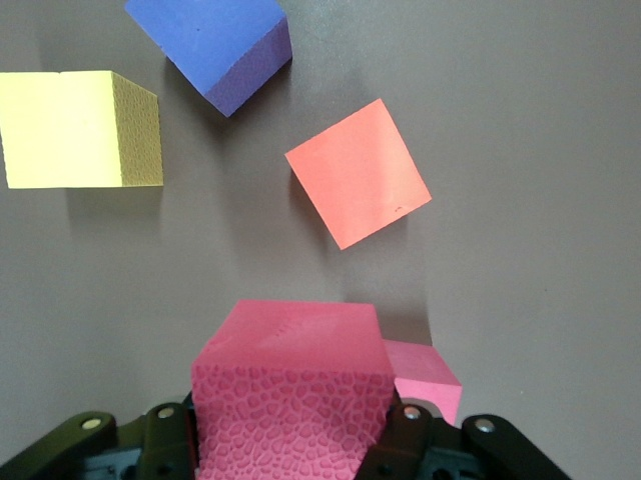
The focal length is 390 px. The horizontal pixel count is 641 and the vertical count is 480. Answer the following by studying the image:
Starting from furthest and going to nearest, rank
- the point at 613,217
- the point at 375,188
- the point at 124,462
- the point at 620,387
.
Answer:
the point at 620,387, the point at 613,217, the point at 375,188, the point at 124,462

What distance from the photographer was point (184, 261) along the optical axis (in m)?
0.278

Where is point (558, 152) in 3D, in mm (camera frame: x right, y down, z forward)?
(165, -65, 271)

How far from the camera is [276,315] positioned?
0.490 ft

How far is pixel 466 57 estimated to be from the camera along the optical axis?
0.261 meters

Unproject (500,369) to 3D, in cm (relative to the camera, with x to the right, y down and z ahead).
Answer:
(13.5, 9.6, 29.6)

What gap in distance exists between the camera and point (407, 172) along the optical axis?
212 mm

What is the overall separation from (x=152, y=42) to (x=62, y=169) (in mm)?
109

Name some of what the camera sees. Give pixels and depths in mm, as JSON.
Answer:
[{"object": "red block", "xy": [290, 385], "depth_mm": 112}]

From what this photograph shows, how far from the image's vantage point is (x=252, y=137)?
0.266m

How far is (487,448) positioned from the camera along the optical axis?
0.097 m

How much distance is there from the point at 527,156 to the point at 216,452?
10.45 inches

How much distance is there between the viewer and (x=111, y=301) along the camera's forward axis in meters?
0.281

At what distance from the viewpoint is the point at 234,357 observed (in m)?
0.116

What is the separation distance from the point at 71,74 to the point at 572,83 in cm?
31.0

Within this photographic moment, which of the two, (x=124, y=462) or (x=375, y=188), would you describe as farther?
(x=375, y=188)

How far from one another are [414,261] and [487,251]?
0.054m

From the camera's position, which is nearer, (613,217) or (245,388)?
(245,388)
